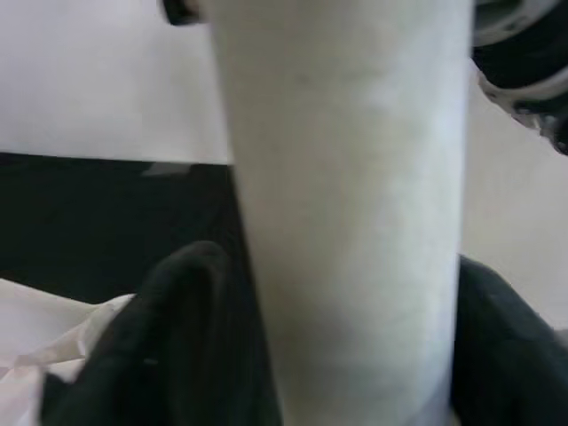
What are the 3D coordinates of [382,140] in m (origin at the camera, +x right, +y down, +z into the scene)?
(0.015, -0.011, 0.054)

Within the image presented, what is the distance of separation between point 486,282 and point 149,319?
0.064 m

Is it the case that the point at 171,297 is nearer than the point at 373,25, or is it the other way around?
the point at 373,25

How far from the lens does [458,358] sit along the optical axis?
66 millimetres

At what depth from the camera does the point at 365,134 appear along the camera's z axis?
0.054 metres

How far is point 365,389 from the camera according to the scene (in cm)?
6.2

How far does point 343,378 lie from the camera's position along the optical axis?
0.206 feet

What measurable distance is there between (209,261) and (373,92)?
0.057m

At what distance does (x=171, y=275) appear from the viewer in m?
0.077

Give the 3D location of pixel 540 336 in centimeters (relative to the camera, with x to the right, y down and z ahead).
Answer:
(4.1, 2.0, 5.7)

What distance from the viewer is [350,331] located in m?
0.060

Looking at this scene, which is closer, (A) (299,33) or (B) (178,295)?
(A) (299,33)

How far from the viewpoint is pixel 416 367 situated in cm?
6.1

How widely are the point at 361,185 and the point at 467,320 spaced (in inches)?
1.39

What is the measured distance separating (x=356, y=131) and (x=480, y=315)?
0.136 feet

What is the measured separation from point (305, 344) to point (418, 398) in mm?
22

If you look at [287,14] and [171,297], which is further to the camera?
[171,297]

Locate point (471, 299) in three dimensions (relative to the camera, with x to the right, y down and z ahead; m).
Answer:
(0.035, 0.016, 0.067)

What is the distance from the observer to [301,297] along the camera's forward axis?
0.059m

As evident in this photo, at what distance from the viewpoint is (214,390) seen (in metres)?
0.086
